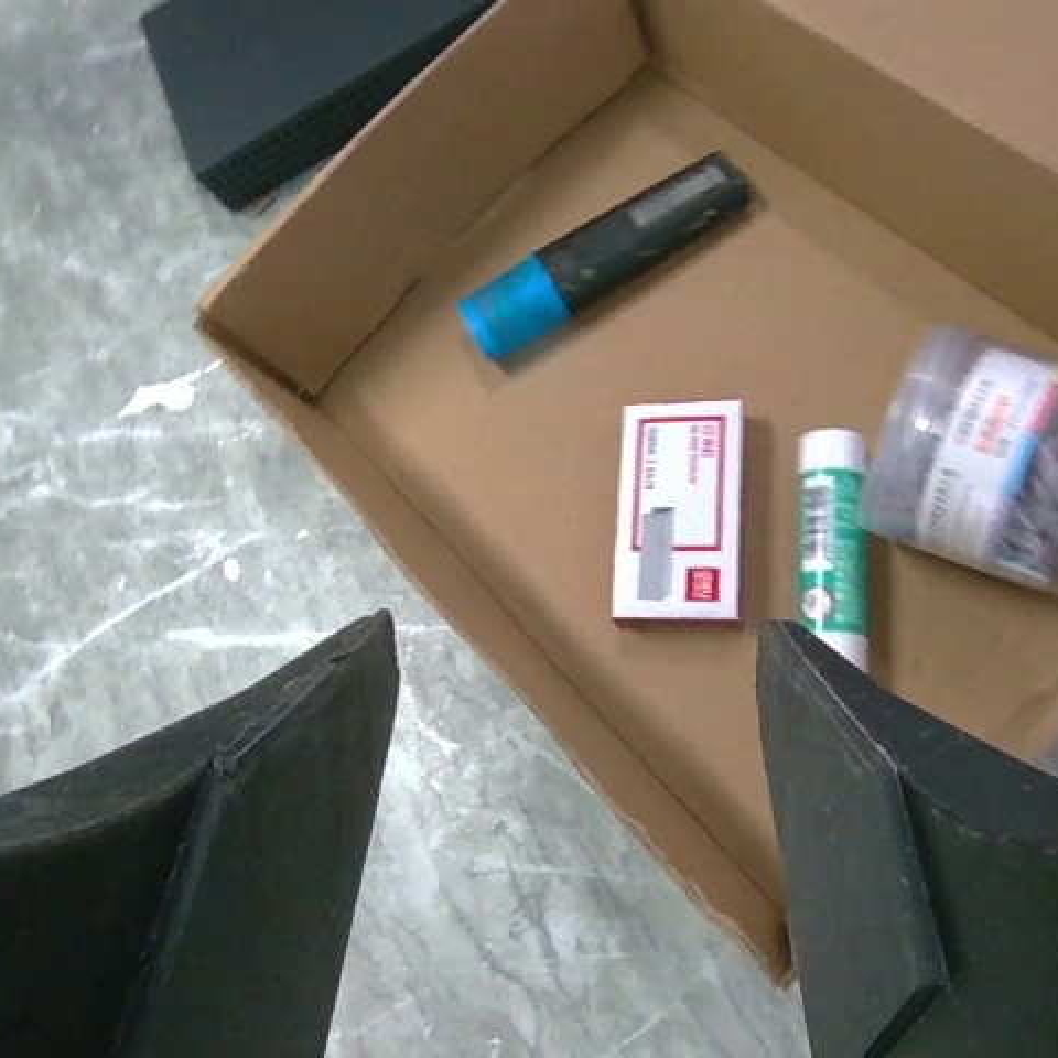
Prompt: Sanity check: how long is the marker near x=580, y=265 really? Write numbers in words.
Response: one hundred five millimetres

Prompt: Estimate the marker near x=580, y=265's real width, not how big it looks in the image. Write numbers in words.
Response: twenty-five millimetres

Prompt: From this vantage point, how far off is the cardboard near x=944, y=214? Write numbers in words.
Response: two hundred eighty-six millimetres

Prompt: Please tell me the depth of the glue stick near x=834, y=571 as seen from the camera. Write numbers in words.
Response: two hundred sixty-five millimetres

